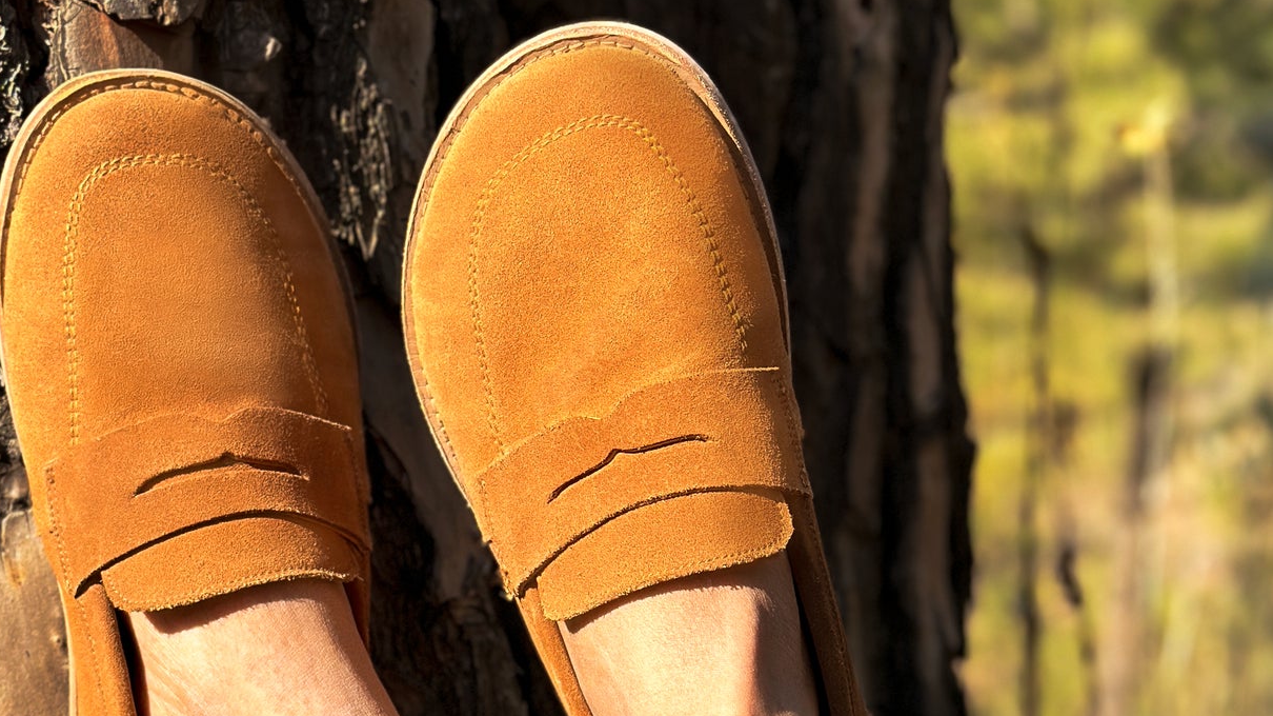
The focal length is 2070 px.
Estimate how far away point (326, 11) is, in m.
0.607
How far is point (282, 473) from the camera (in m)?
0.610
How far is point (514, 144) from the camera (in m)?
0.629
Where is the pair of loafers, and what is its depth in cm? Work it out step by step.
Pixel: (509, 373)
Edge pixels: (31, 471), (785, 309)
Size in pixels = sqrt((785 - 31)^2 + (471 - 309)^2) = 771 px
Physical size: about 23.0 cm
Distance = focal length * physical size / size in pixels = 2070 * 23.0 / 771 = 61.8 cm
